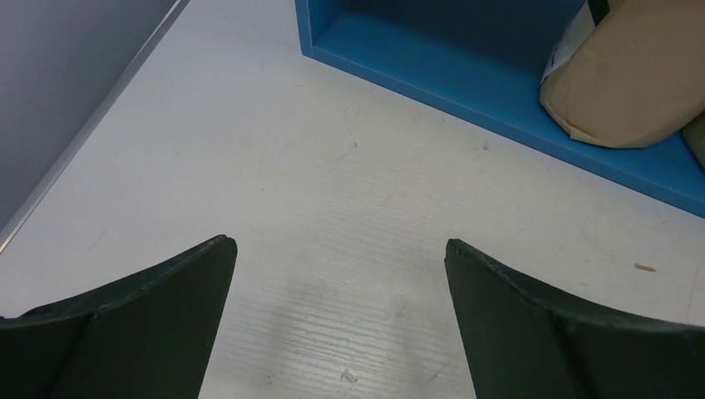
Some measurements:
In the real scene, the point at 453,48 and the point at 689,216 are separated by 0.207 meters, point to point.
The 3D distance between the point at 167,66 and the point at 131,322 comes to 0.285 meters.
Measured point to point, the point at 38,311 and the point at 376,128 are 0.229 meters apart.
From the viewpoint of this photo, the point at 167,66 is 0.303 meters away.
